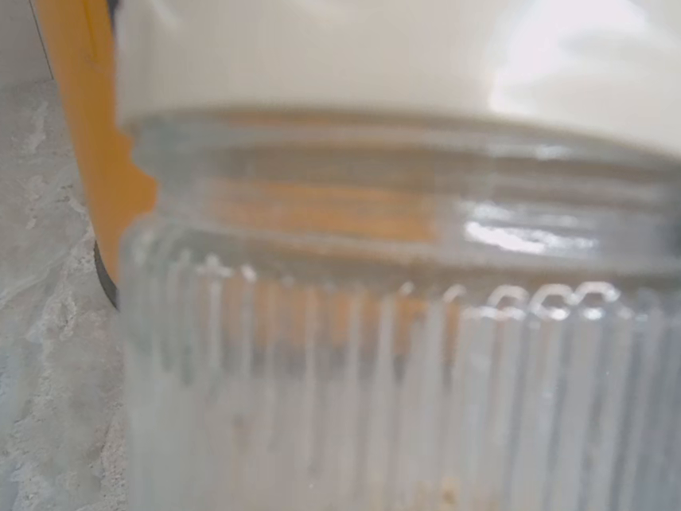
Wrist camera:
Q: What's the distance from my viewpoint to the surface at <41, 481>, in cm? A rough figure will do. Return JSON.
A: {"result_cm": 25}
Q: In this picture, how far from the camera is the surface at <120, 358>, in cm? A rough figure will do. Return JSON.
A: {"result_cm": 30}
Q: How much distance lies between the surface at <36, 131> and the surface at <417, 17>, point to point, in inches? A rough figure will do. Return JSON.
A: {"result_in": 19}
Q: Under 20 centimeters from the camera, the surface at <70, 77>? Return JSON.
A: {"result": false}
